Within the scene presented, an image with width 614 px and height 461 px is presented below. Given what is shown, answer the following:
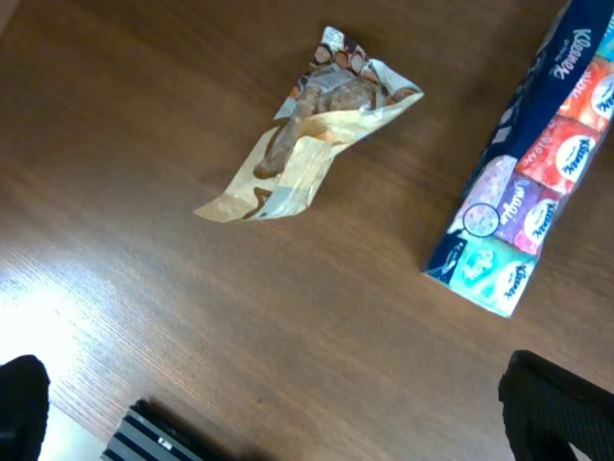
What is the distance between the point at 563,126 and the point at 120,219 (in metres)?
0.42

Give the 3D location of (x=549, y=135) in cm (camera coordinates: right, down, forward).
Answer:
(19.0, -7.5, 33.0)

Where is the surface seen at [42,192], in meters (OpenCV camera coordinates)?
(-0.290, -0.041, 0.444)

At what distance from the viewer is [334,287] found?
40.2 cm

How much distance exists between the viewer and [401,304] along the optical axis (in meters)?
0.39

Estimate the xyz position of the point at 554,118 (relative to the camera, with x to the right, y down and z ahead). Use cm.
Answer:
(19.4, -8.8, 32.9)

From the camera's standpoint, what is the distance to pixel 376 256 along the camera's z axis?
1.310ft

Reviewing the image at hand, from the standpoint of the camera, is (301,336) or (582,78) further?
(301,336)

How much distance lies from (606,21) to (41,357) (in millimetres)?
611

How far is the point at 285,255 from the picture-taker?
40.9 cm

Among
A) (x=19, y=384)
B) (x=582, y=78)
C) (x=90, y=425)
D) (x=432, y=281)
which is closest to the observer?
(x=19, y=384)

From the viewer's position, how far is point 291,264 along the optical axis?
16.07 inches

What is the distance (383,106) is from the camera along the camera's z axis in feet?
1.11

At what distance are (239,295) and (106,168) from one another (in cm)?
19.8

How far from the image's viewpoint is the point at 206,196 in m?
0.42

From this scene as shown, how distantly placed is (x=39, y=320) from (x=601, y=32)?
588mm

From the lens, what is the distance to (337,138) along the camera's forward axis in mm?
387

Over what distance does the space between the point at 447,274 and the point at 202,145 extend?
0.876 ft

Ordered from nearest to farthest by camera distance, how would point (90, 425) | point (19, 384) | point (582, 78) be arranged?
1. point (19, 384)
2. point (582, 78)
3. point (90, 425)

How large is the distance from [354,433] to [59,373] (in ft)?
1.03

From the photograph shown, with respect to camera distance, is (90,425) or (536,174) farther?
(90,425)

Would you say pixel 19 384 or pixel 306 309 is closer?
pixel 19 384

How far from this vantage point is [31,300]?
439 millimetres
